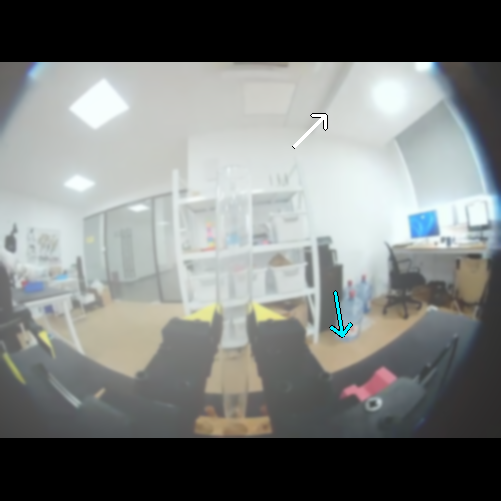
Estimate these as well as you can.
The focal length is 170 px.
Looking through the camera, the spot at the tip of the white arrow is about 131 cm away.
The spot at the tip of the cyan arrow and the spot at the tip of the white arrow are 239 cm apart.
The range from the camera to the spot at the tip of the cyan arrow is 116 cm.
